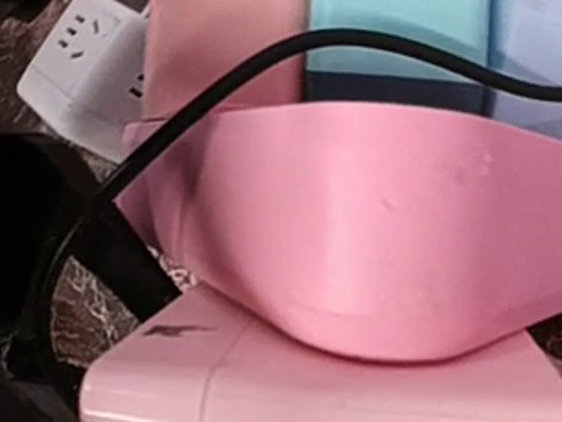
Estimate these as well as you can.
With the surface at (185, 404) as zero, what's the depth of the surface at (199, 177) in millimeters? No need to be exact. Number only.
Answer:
41
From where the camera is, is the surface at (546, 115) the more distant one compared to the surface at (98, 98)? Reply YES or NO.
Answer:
NO.
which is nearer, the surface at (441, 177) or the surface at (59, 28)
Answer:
surface at (441, 177)
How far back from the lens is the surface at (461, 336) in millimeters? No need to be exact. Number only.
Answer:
75
